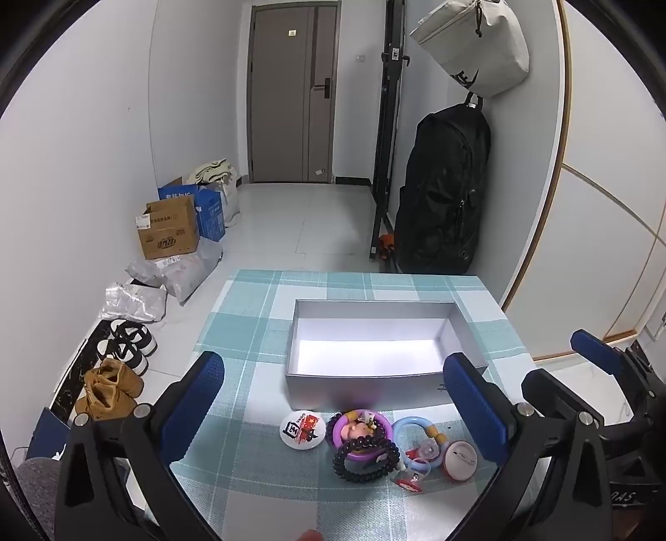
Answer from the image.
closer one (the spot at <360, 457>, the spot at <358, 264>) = The spot at <360, 457>
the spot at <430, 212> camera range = 51.7 centimeters
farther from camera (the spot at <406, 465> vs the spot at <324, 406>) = The spot at <324, 406>
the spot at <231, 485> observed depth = 15.3 centimeters
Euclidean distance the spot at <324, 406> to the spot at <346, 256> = 112.2 centimeters
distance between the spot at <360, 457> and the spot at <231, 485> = 11.3 centimeters
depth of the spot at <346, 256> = 130.8 centimeters
